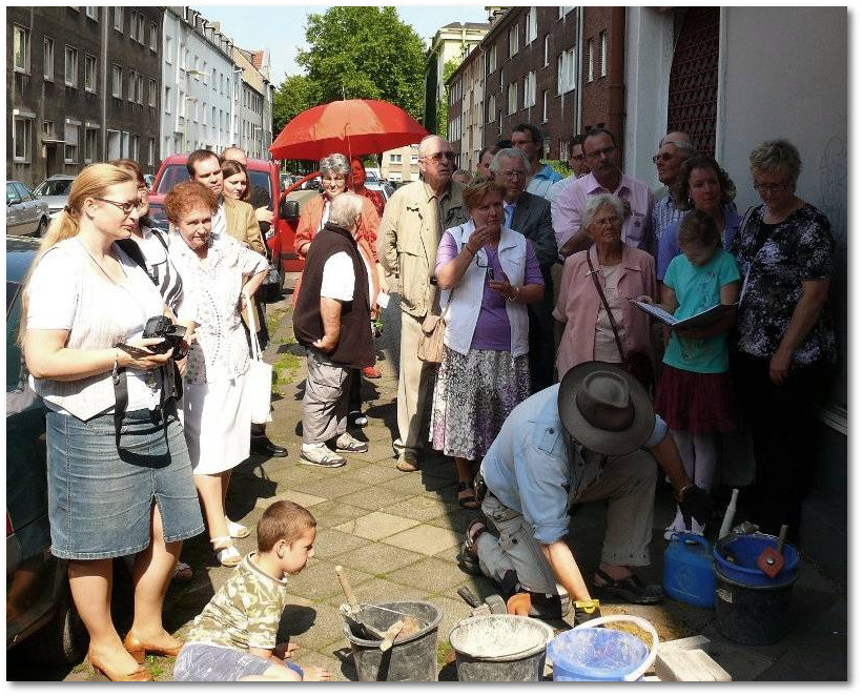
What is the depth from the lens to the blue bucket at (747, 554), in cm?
448.0
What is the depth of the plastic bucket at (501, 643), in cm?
373.0
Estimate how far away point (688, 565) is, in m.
4.754
